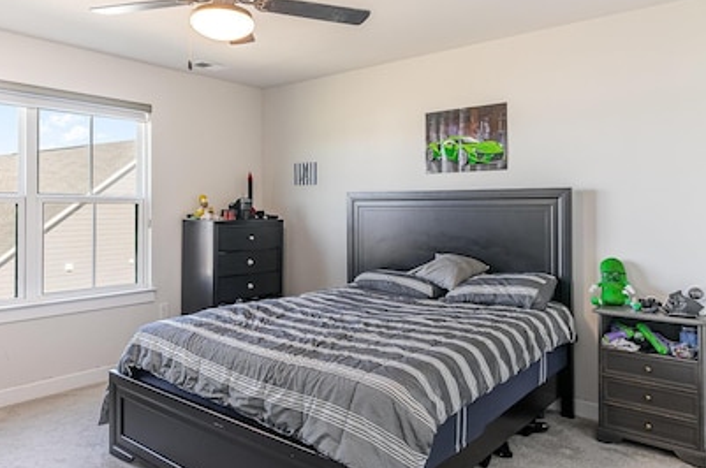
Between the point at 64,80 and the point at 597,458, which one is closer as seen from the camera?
the point at 597,458

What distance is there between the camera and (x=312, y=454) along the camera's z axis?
80.1 inches

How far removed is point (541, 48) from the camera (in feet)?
12.6

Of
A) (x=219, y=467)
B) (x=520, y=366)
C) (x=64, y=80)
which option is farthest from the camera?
(x=64, y=80)

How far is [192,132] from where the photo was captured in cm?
475

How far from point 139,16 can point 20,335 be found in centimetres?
239

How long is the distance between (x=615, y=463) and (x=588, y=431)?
429mm

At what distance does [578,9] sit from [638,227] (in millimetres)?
1406

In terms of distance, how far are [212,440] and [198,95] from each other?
3.36 m

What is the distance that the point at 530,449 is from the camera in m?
3.23

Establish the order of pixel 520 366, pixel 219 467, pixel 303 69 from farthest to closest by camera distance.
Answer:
1. pixel 303 69
2. pixel 520 366
3. pixel 219 467

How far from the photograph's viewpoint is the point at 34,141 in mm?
3673

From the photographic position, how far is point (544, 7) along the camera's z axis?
338 cm

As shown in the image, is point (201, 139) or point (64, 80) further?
point (201, 139)

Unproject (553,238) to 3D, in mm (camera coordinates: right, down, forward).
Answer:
(1314, 16, 3780)

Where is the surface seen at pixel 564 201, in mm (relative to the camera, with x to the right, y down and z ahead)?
(1372, -229, 3738)

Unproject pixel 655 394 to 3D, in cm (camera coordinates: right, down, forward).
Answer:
(162, 86, 321)

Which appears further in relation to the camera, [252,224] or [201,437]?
[252,224]

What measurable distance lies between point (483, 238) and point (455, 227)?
0.23 meters

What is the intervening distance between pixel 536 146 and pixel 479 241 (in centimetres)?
78

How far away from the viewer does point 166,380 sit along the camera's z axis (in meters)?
2.65

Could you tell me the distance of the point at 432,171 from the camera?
14.4 feet

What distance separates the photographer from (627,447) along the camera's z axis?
3313 mm
